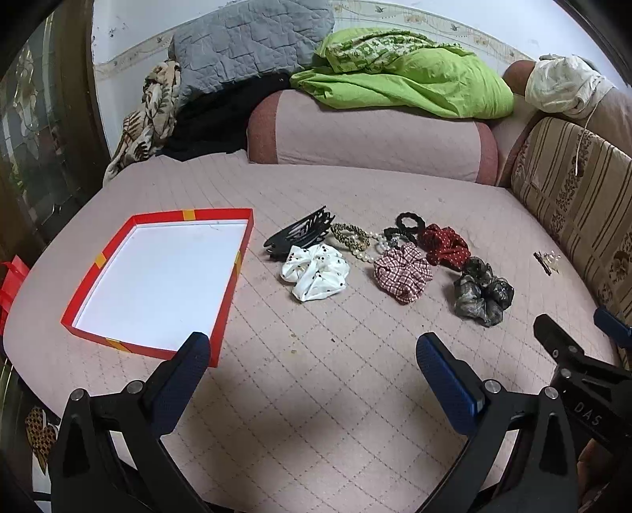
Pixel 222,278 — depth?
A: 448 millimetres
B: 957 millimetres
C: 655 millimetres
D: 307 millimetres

D

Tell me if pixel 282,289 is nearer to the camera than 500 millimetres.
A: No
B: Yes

B

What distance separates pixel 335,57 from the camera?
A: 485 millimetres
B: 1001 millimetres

A

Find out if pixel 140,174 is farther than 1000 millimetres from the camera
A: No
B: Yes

A

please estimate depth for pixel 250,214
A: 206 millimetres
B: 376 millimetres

B

